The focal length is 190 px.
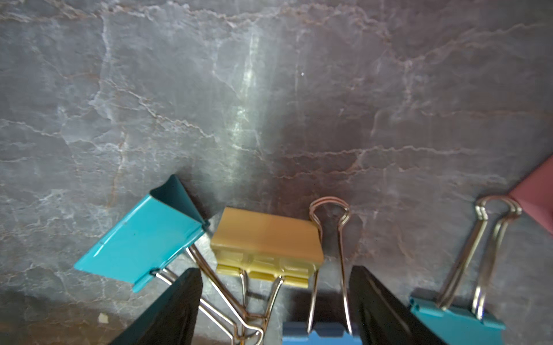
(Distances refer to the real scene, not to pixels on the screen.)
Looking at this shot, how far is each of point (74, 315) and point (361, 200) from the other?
0.190 meters

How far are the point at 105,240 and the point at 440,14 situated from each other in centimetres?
18.0

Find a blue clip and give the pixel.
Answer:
(319, 336)

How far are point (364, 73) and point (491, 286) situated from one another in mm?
135

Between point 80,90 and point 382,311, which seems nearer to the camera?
point 382,311

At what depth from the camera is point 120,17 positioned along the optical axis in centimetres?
9.2

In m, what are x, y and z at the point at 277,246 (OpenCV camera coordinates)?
(0.002, 0.034, 0.093)

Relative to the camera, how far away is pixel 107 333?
0.411 feet

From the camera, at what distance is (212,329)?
122 mm

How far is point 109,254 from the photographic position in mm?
91

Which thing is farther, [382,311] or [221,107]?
[221,107]

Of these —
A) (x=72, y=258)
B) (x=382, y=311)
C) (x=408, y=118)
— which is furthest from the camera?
(x=72, y=258)

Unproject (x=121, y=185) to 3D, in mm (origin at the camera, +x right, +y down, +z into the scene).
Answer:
(-83, 8, 107)

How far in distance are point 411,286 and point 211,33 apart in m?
0.167

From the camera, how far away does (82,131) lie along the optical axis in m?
0.102

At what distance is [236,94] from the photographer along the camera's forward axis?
0.096m

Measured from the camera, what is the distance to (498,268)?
0.109 meters

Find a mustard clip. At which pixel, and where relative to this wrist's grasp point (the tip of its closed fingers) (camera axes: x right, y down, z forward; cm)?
[265,235], offset (-0.4, -2.0, 0.1)

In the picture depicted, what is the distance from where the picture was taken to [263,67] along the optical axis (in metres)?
0.094
